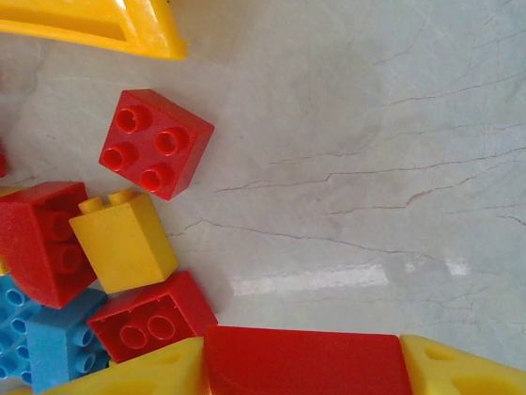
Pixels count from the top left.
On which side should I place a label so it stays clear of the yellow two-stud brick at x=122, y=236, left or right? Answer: right
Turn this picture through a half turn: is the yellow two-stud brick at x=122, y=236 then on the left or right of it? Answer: right
